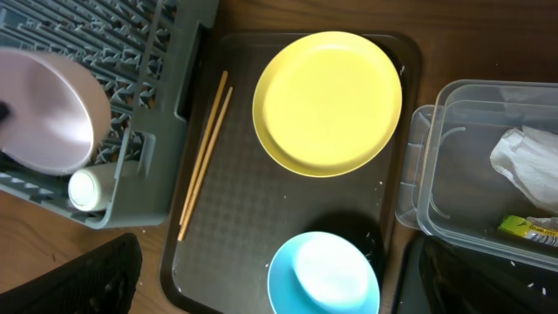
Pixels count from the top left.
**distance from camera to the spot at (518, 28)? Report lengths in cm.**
30.5 cm

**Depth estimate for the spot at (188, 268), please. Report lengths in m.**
0.412 m

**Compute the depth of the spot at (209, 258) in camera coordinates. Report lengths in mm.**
402 mm

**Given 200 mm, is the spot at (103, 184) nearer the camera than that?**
no

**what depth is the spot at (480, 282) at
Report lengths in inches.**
2.7 in

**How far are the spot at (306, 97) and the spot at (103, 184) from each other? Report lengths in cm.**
28.7 cm

